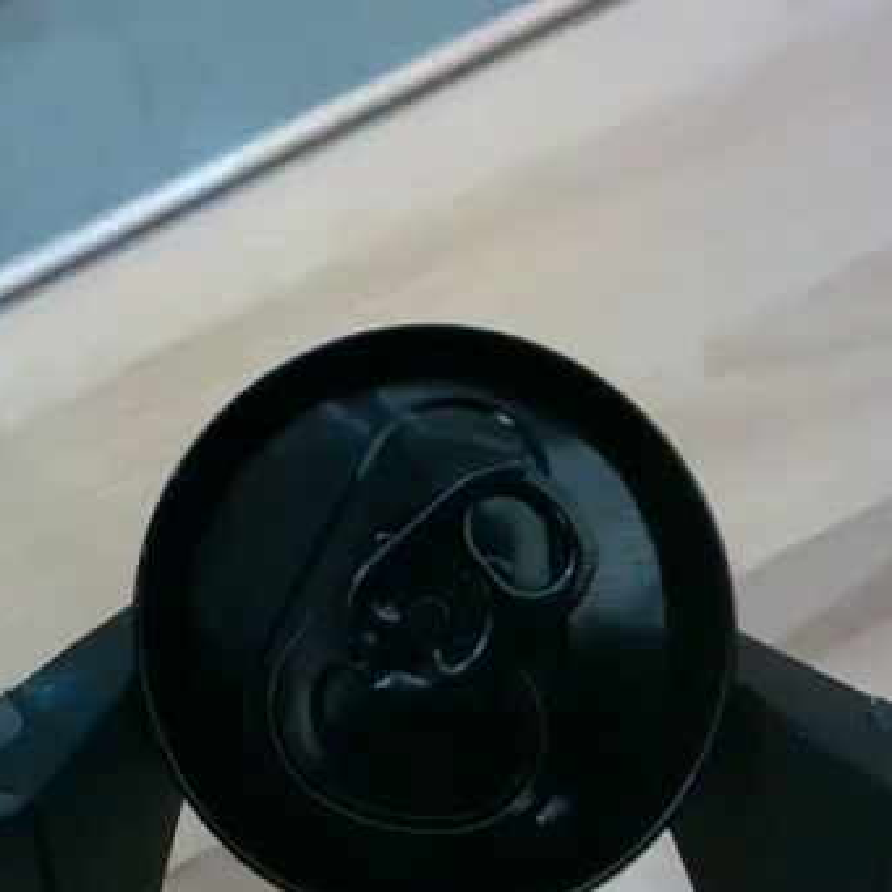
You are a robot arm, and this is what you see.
What's the hand-relative offset to the black-topped can located at (432, 623)? I need it in cm. Leave out the unit. Use signs: + is right and up and forward.
Answer:
(+0.0, +1.1, -1.9)
